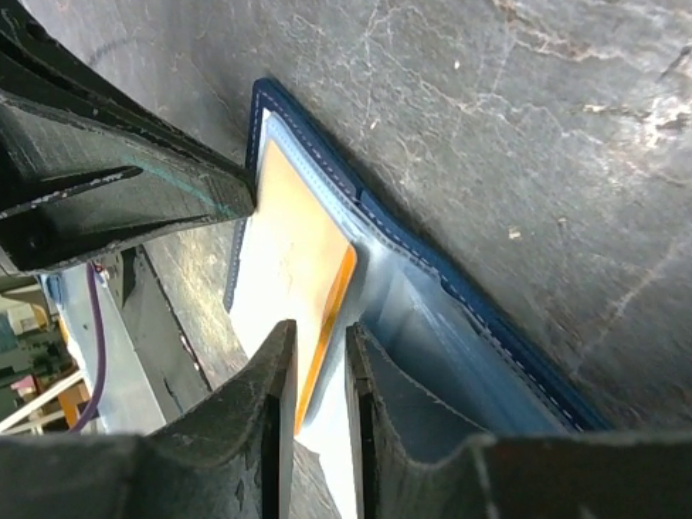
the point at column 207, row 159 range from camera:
170 millimetres
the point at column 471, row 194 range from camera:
112 millimetres
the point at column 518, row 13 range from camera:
94 millimetres
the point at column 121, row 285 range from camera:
378 millimetres
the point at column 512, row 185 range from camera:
104 millimetres
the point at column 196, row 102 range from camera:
214 millimetres
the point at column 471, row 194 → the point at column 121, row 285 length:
322 millimetres
